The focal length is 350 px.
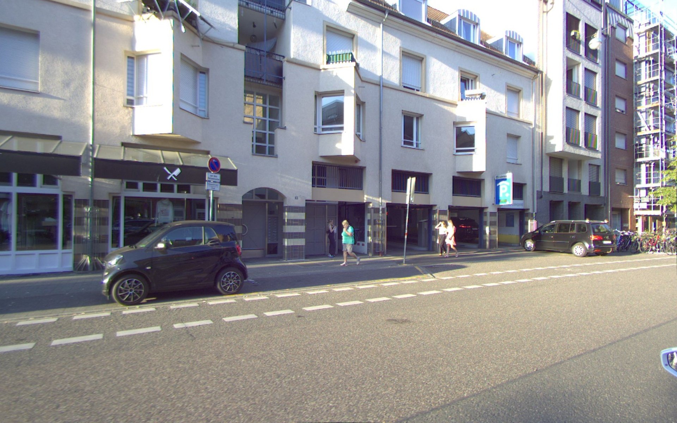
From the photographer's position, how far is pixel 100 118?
10259 mm

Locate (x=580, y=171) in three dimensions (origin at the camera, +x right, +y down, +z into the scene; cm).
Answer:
(1717, -292, 2492)

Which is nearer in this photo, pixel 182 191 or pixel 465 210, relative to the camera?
pixel 182 191

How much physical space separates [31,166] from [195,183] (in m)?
4.30

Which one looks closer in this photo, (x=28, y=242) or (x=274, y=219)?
(x=28, y=242)

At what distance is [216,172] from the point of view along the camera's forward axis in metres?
9.69

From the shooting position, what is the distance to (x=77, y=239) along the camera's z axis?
32.7ft

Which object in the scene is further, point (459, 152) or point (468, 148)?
point (468, 148)

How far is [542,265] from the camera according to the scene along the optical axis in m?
12.1

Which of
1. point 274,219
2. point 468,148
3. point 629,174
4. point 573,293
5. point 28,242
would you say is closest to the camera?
point 573,293

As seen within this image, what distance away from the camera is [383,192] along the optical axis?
15720 millimetres

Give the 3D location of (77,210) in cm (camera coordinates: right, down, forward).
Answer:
(-759, -10, 1000)

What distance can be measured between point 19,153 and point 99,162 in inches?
62.4

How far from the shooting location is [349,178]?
17334 mm

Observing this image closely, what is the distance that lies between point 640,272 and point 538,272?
301cm

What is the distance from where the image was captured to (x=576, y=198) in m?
24.6

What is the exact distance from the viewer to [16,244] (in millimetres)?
9857

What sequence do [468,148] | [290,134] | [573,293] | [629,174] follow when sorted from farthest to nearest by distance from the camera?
[629,174] → [468,148] → [290,134] → [573,293]

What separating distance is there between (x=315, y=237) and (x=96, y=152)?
8535 millimetres

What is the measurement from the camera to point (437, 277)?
9.62 meters

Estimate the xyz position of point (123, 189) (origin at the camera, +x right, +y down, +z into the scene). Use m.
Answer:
(-6.76, -0.74, 10.76)

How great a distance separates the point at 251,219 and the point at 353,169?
558 centimetres

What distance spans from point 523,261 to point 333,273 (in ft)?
25.5
